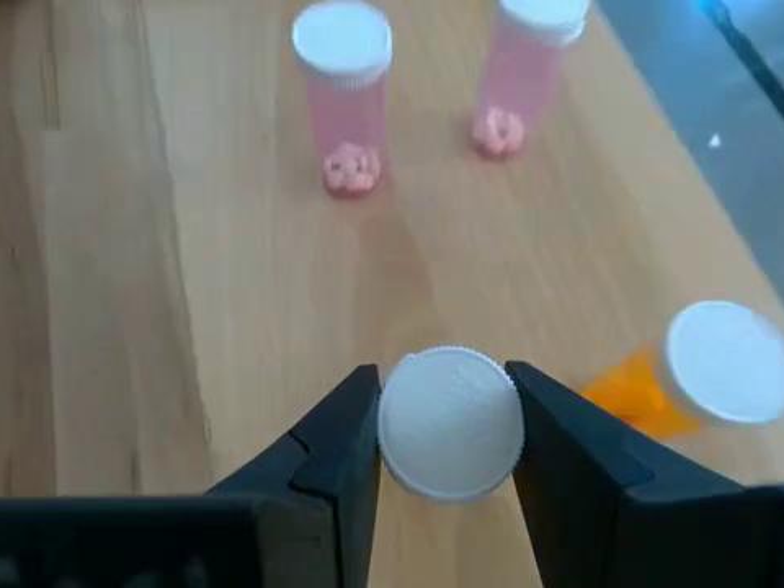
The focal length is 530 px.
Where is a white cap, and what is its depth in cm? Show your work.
Location: (448, 409)
Endpoints: (450, 348), (450, 500)
Size in pixels = 500 - 348 = 152 px
Physical size ≈ 2.6 cm
Distance = focal length · physical size / size in pixels = 530 · 2.6 / 152 = 9.1 cm
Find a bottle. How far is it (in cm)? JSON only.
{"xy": [340, 31], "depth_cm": 14.1}
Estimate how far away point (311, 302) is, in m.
0.175
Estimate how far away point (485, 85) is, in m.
0.186
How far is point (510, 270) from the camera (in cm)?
18.5
